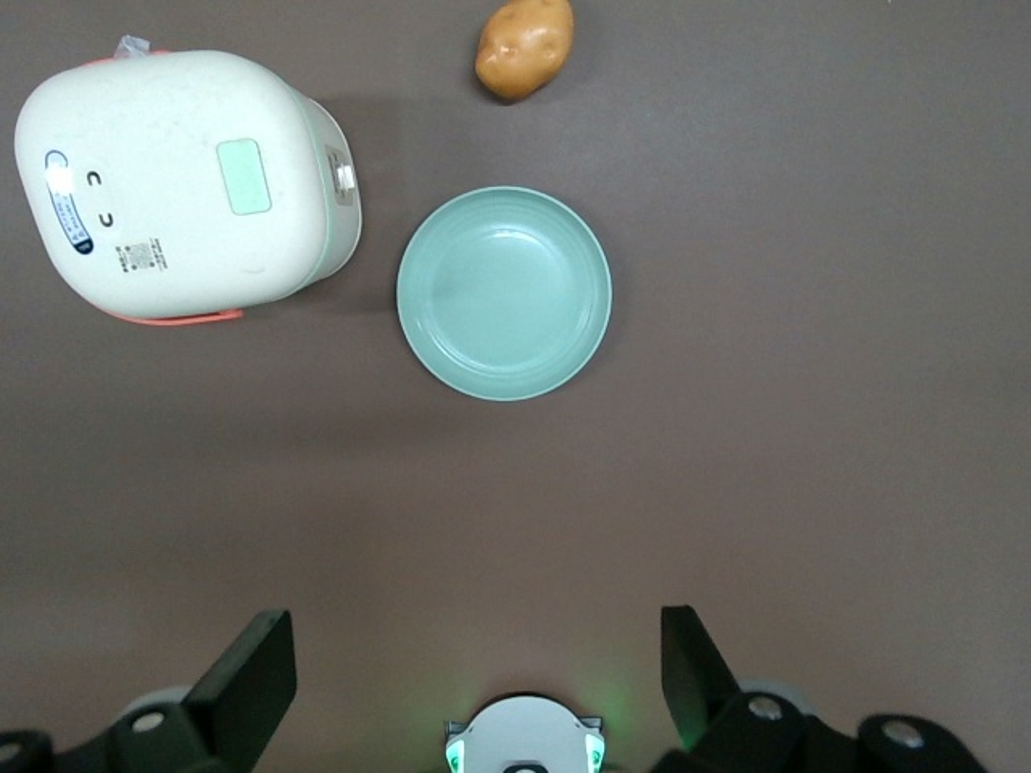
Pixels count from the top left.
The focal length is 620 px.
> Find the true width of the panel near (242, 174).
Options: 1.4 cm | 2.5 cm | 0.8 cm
2.5 cm
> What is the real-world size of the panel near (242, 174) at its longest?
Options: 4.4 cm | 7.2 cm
4.4 cm
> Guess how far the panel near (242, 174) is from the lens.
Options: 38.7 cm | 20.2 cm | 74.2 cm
38.7 cm
